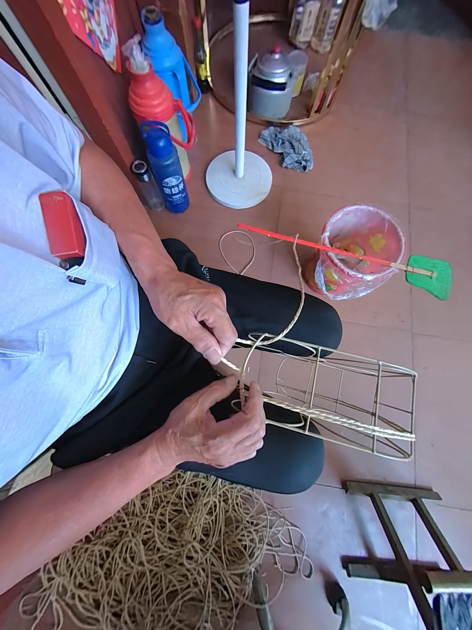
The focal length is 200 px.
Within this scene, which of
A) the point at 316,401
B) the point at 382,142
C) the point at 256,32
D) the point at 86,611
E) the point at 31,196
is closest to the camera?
the point at 31,196

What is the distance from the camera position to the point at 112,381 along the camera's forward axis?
11.29 inches

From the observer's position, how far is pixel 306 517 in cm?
66.8

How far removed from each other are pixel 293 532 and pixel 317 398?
503 millimetres

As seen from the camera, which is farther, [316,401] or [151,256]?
[316,401]

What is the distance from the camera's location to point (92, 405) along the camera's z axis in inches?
11.02

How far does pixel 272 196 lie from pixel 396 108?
2.703 feet

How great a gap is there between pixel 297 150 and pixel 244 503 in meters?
1.462

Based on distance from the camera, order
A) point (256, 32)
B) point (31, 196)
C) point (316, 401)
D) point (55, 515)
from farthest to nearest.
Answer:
1. point (256, 32)
2. point (316, 401)
3. point (55, 515)
4. point (31, 196)

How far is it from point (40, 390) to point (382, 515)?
935 millimetres

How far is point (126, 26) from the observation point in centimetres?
69.8

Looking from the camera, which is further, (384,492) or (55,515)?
(384,492)

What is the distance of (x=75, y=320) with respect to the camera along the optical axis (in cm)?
23.4

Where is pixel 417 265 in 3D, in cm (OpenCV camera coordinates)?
(53.7, -14.5, 59.3)

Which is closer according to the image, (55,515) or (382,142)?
(55,515)

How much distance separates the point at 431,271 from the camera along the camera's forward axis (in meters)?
0.584

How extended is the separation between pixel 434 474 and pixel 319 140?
59.30 inches

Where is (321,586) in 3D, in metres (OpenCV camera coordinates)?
(0.269, 0.855, 0.633)

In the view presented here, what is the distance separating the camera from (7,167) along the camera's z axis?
15.3 centimetres

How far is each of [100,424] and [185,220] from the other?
0.837 meters

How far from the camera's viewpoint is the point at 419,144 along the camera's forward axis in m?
1.013

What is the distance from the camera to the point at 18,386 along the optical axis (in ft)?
0.642

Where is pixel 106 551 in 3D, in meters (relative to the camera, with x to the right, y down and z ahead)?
(-0.397, 0.726, 0.617)
